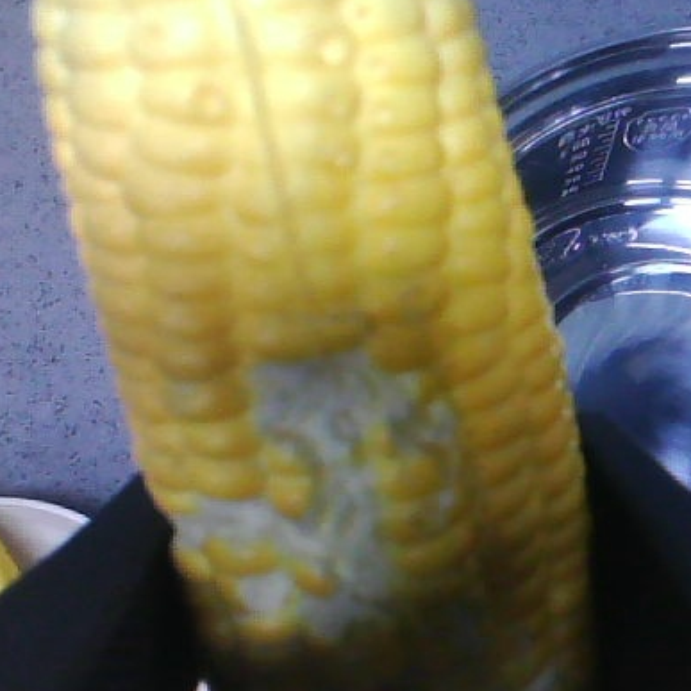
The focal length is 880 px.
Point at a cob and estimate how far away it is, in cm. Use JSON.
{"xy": [300, 224], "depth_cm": 7.6}
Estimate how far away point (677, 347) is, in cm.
38.1
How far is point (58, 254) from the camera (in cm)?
44.3
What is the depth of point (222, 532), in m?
0.09
